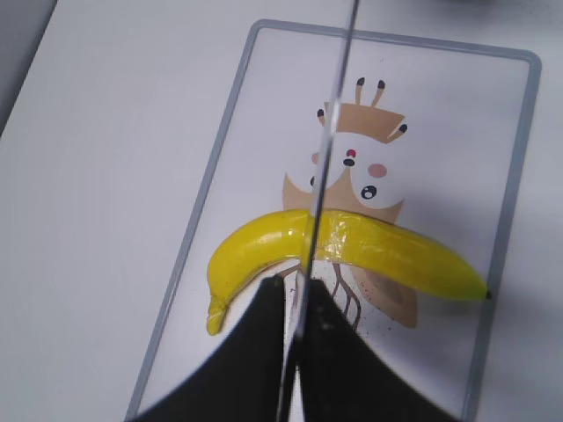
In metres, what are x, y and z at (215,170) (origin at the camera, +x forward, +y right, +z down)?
(0.340, -0.054, -0.022)

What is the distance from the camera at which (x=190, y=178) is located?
0.346 m

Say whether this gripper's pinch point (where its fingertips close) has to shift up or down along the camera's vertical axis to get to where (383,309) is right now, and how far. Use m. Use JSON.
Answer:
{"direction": "down", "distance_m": 0.042}

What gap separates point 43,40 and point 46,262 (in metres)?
0.208

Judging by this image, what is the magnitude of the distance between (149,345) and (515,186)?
0.924 feet

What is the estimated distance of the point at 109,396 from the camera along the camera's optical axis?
1.079ft

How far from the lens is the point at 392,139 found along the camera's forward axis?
1.026ft

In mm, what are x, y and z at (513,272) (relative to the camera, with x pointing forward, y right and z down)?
(283, 149, 49)

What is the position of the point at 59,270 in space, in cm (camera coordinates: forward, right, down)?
(35.9, -18.5, 5.9)

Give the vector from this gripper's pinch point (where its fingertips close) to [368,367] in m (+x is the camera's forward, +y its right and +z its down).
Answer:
(-0.043, 0.013, -0.003)

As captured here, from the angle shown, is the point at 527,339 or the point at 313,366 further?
the point at 527,339

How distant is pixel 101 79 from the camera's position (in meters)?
0.385

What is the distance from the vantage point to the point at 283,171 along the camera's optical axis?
32.5 centimetres

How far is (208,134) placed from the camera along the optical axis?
349mm

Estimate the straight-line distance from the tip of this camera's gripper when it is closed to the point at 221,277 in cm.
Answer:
18.1

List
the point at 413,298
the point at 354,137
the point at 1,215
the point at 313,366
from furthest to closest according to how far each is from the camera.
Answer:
the point at 1,215, the point at 354,137, the point at 413,298, the point at 313,366

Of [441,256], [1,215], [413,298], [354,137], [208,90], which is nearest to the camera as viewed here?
[441,256]

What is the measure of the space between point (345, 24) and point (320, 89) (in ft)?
0.186

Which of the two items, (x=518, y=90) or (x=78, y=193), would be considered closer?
(x=518, y=90)

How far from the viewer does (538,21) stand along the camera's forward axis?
0.308 m

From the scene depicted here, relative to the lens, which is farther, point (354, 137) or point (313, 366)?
point (354, 137)

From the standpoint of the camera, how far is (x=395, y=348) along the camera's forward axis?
28.4 centimetres

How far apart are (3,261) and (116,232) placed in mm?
108

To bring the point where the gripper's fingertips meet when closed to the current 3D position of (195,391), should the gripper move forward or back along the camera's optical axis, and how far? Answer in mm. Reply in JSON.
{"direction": "back", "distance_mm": 52}

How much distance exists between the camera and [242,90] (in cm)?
34.7

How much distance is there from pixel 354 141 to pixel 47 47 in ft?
0.991

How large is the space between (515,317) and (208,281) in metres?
0.202
